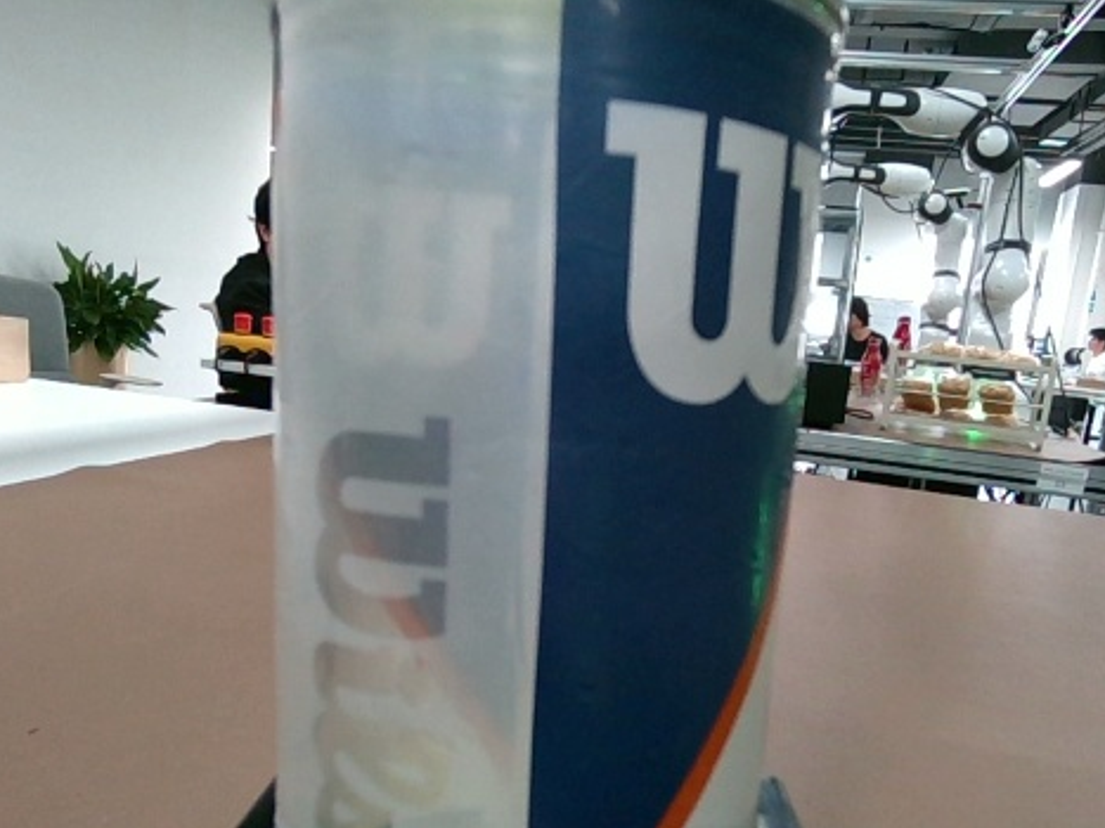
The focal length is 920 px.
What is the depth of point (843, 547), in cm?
77.8
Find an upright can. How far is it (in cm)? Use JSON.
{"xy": [535, 490], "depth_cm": 8.7}
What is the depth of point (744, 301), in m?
0.092
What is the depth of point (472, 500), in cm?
8.8
